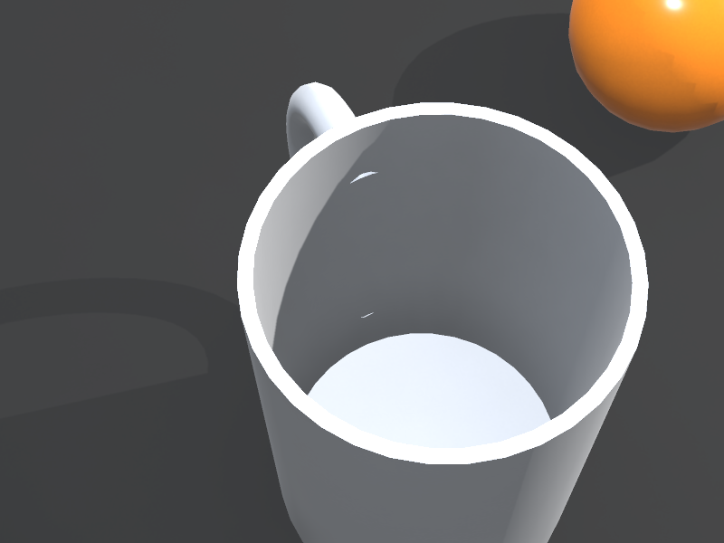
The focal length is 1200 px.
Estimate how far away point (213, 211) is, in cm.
36.1
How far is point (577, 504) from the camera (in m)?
0.316
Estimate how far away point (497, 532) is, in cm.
25.4
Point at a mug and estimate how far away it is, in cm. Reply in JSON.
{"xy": [434, 320], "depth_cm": 32.9}
